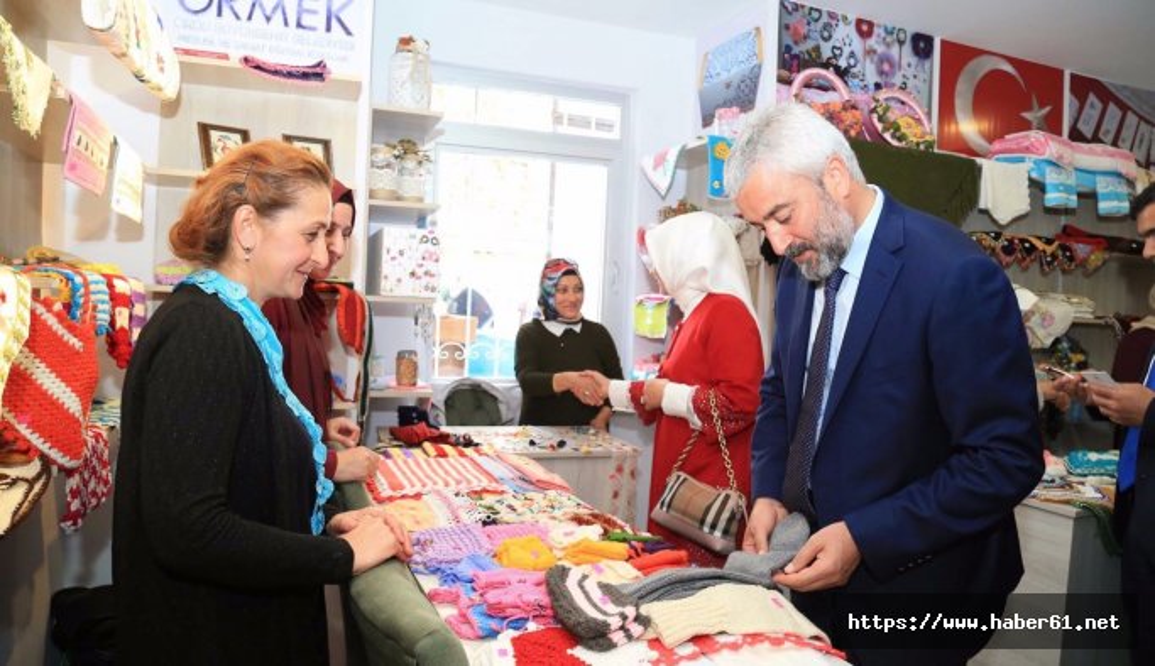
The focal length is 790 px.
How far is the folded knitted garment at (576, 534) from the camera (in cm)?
172.5
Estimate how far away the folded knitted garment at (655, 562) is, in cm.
159.5
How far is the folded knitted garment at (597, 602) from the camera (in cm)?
128.0
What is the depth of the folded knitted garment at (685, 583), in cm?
140.0
